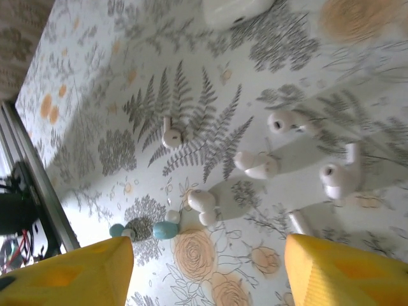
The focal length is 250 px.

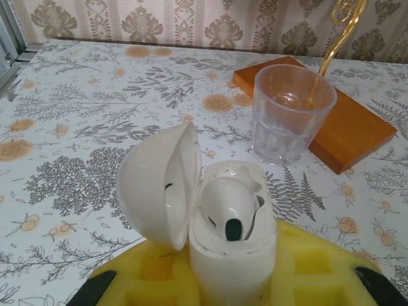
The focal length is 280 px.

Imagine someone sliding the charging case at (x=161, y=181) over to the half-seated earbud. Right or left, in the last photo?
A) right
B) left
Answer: A)
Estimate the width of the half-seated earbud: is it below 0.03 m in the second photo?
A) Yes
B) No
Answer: A)
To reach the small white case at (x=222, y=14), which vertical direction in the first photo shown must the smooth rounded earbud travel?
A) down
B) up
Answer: B)
